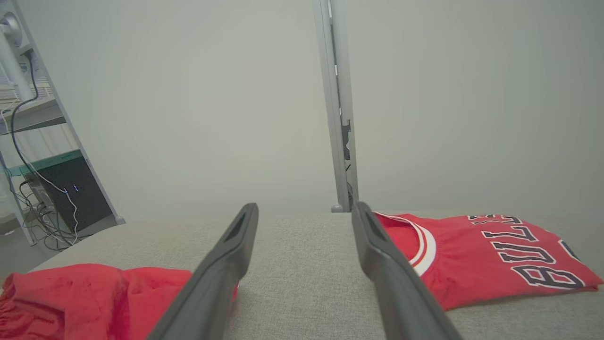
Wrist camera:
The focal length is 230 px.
What depth would a depth sensor at the camera report for the spot at x=549, y=293?
A) 36.0 cm B) 22.4 cm
Answer: B
How much farther off is the spot at x=216, y=128 than the spot at x=197, y=318?
A) 32.2 cm B) 70.1 cm
Answer: B
How far is the spot at x=216, y=128 located from the spot at x=549, y=293?
A) 79.9 cm B) 41.7 cm
Answer: A
Tell me the distance from the camera to the spot at x=548, y=29.
A) 49.3 cm B) 34.3 cm
Answer: A
